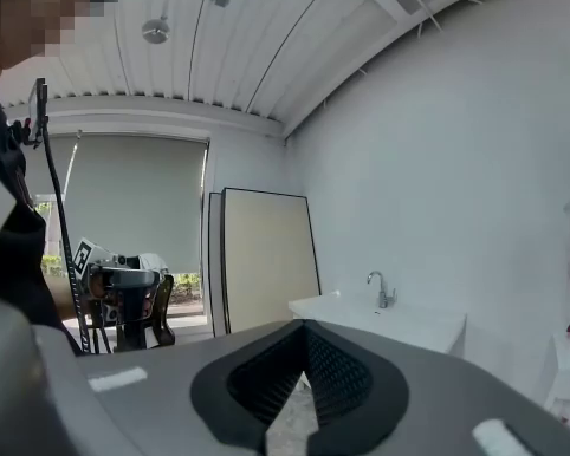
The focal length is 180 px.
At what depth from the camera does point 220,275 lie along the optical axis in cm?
173.4

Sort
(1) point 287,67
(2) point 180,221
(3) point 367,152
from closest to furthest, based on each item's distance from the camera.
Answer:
(3) point 367,152
(1) point 287,67
(2) point 180,221

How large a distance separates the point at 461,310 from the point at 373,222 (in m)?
0.809

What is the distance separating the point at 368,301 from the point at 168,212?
221.9 centimetres

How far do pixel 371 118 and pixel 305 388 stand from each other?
7.557ft

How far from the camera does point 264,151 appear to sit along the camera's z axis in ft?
7.572

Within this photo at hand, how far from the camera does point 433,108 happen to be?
2.463 ft

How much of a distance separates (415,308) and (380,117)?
1398 mm

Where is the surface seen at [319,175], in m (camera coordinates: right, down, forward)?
(0.360, -0.558, 1.809)

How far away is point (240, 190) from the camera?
1.730m

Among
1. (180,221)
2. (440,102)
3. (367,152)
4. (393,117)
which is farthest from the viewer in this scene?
(180,221)

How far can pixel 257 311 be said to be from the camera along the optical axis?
56.90 inches

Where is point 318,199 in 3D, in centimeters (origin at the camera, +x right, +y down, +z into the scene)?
(34.9, -30.5, 182.4)

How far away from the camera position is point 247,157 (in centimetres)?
220.0

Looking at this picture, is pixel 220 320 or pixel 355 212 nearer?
pixel 355 212

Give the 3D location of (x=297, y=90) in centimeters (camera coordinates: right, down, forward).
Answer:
(10.3, -155.5, 172.0)

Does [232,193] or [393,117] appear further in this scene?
[232,193]

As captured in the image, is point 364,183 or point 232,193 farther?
point 232,193

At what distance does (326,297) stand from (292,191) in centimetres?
141.7

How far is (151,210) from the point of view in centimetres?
182.9

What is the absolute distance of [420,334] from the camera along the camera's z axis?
1.982 ft

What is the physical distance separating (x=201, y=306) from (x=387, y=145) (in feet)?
8.381

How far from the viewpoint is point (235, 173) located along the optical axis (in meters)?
2.117
